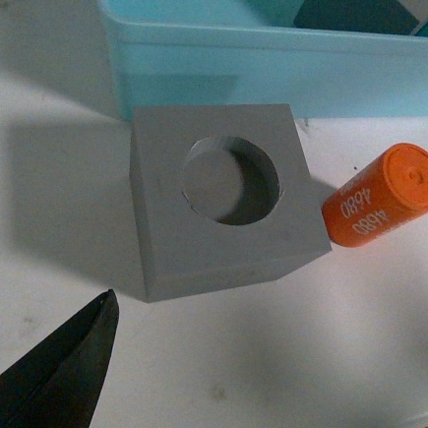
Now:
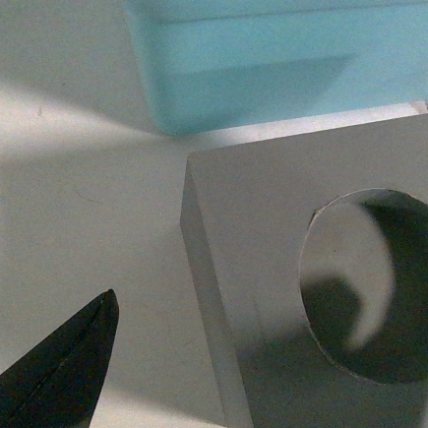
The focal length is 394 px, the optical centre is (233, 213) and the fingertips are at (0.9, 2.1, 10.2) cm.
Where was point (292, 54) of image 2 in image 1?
[202, 71]
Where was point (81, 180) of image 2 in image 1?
[64, 143]
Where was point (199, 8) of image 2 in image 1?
[146, 37]
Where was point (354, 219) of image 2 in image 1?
[223, 158]
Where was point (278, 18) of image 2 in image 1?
[193, 48]
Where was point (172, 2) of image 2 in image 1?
[131, 33]
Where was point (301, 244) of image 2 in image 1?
[186, 153]
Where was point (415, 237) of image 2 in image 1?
[257, 171]
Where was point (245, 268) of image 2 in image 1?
[155, 161]
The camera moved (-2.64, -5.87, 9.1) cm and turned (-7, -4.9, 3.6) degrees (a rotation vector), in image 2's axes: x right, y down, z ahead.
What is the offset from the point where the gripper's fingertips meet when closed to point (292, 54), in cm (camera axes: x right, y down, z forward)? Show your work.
In image 1: (202, 71)
Lens distortion: small
Corrected for the turn = (202, 71) rotated by (7, 4.9, -3.6) degrees = (224, 16)
Disparity in x = 224 − 292 = -68 px
Pixels from centre = 224 − 233 = -9 px
Depth = (focal length × move right − pixels from centre × move ahead) ÷ disparity = (394 × (-2.64) − (-9) × 9.1) ÷ (-68) = (-1040.16 − (-81.9)) ÷ (-68) = -958.26 ÷ (-68) = 14.1 cm
Right of the camera = (x − centre x) × depth ÷ focal length = (292 − 233) × 14.1 ÷ 394 = 2.1 cm
Down from the camera = (y − centre y) × depth ÷ focal length = (54 − 213) × 14.1 ÷ 394 = -5.7 cm
From the fingertips = (right, down, depth) − fingertips = (2.1, -5.7, 14.1) − (0.9, 2.1, 10.2) = (1.2, -7.8, 3.9) cm
Is that point where the fingertips would close? no
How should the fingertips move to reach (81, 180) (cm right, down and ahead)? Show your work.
In image 1: (64, 143)
Lens distortion: small
Corrected for the turn = (64, 143) rotated by (7, 4.9, -3.6) degrees = (93, 105)
Disparity in y = 105 − 180 = -75 px
Pixels from centre = 105 − 213 = -108 px
Depth = (focal length × move down − pixels from centre × move ahead) ÷ disparity = (394 × (-5.87) − (-108) × 9.1) ÷ (-75) = (-2312.78 − (-982.8)) ÷ (-75) = -1329.98 ÷ (-75) = 17.7 cm
Right of the camera = (x − centre x) × depth ÷ focal length = (81 − 233) × 17.7 ÷ 394 = -6.8 cm
Down from the camera = (y − centre y) × depth ÷ focal length = (180 − 213) × 17.7 ÷ 394 = -1.5 cm
From the fingertips = (right, down, depth) − fingertips = (-6.8, -1.5, 17.7) − (0.9, 2.1, 10.2) = (-7.7, -3.6, 7.5) cm
Is that point where the fingertips would close? no
